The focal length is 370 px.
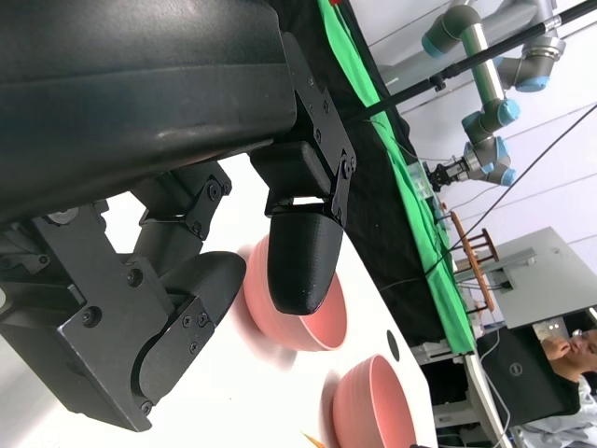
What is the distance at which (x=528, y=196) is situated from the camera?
215.6cm

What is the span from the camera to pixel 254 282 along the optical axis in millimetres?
288

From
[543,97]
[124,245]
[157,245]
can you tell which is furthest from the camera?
[543,97]

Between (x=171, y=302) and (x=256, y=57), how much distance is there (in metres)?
0.066

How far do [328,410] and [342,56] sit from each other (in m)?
0.848

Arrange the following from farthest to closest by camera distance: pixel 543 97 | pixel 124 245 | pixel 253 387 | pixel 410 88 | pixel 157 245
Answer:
pixel 543 97, pixel 410 88, pixel 253 387, pixel 124 245, pixel 157 245

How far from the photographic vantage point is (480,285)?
1.289m

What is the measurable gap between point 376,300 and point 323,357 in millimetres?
306

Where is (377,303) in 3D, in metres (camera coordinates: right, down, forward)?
(0.136, 0.148, 0.684)

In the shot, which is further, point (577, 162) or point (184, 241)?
point (577, 162)

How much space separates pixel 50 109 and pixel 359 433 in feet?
1.130

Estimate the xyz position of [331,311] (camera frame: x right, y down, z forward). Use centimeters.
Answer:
(2.7, 8.4, 35.7)

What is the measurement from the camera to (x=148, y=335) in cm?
9.0

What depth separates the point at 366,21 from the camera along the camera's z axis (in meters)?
2.101

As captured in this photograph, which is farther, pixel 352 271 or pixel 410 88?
pixel 410 88

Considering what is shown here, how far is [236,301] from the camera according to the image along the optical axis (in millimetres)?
302

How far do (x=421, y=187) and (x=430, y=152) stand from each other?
1.111 m

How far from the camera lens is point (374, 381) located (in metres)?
0.400

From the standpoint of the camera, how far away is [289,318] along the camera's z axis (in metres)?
0.269

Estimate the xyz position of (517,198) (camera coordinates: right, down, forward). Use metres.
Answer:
(1.264, -0.152, 2.173)

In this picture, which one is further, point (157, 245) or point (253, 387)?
point (253, 387)

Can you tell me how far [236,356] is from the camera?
0.904 ft

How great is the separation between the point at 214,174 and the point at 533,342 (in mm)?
1739
